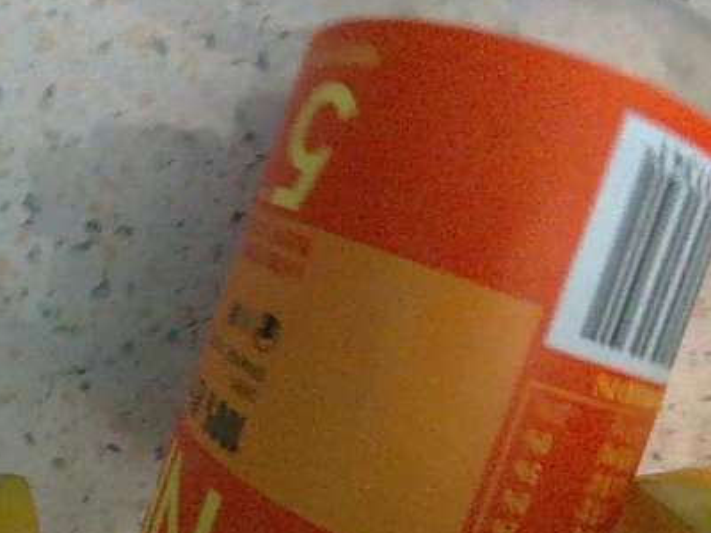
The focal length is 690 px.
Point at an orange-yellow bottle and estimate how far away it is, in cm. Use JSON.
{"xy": [503, 167], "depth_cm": 7.2}
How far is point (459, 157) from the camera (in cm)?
7.2
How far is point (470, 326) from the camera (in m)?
0.071
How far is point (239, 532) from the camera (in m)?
0.076
